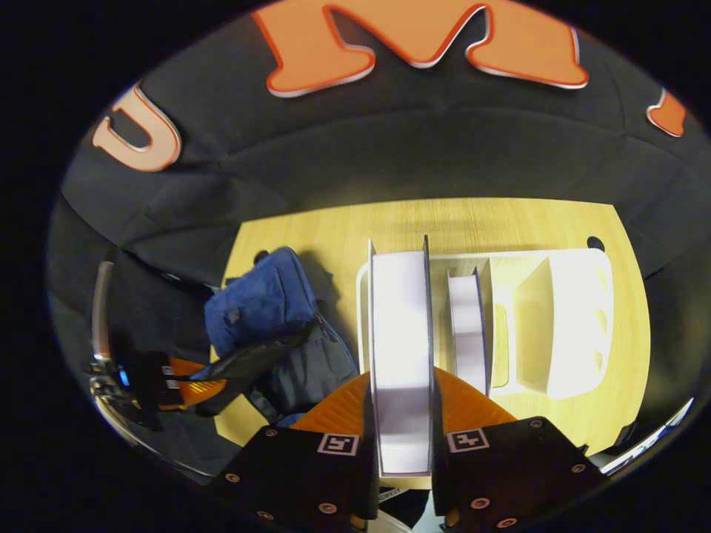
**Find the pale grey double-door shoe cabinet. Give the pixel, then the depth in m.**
No pale grey double-door shoe cabinet visible

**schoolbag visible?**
Yes

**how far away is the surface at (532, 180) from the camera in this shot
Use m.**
0.351 m

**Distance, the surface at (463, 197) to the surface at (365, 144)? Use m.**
0.273 m

